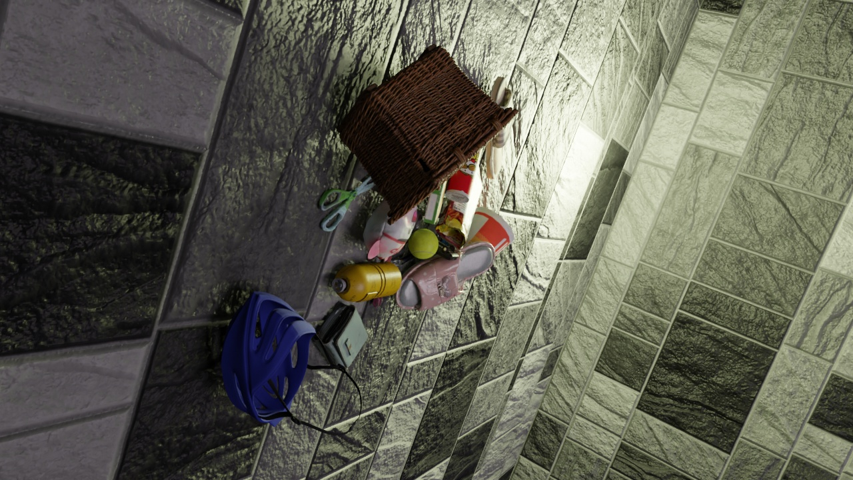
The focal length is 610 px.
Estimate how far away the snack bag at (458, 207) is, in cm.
135.4
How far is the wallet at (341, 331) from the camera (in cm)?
120.0
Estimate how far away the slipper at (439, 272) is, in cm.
139.2
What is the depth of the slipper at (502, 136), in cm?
142.3
